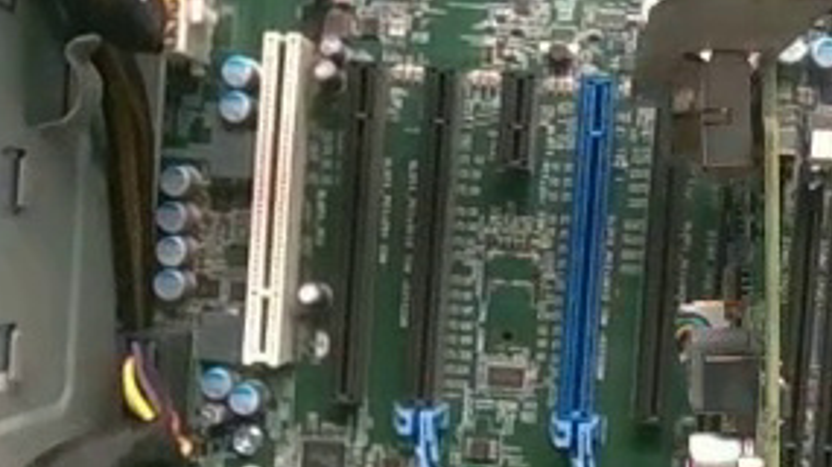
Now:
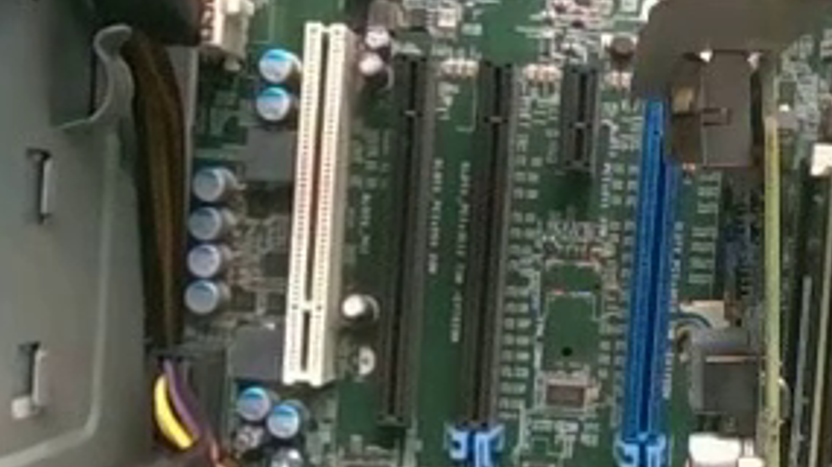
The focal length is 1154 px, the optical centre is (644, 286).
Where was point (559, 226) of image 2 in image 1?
[499, 219]
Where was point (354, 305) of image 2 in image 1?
[310, 292]
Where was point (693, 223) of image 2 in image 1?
[624, 217]
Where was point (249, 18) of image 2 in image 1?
[213, 27]
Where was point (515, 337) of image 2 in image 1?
[459, 322]
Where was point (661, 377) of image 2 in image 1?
[593, 360]
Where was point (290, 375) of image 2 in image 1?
[249, 356]
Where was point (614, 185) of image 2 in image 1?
[551, 182]
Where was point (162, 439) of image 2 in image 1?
[128, 412]
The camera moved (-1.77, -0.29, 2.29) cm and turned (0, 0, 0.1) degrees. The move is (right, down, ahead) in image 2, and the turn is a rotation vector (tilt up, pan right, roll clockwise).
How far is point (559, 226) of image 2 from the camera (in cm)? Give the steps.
In image 1: (499, 219)
Lens distortion: small
With the camera's turn undone = (499, 219) rotated by (0, 0, -0.1) degrees = (499, 219)
Disparity in x = 499 - 559 = -60 px
Pixels from centre = 499 - 644 = -145 px
Depth = (focal length * move right - pixels from centre * move ahead) / disparity = (1154 * (-1.77) - (-145) * 2.29) / (-60) = (-2042.58 - (-332.05)) / (-60) = -1710.53 / (-60) = 28.5 cm
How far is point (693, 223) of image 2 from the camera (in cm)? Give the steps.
In image 1: (624, 217)
Lens distortion: small
With the camera's turn undone = (624, 217) rotated by (0, 0, -0.1) degrees = (624, 217)
Disparity in x = 624 - 693 = -69 px
Pixels from centre = 624 - 644 = -20 px
Depth = (focal length * move right - pixels from centre * move ahead) / disparity = (1154 * (-1.77) - (-20) * 2.29) / (-69) = (-2042.58 - (-45.8)) / (-69) = -1996.78 / (-69) = 28.9 cm
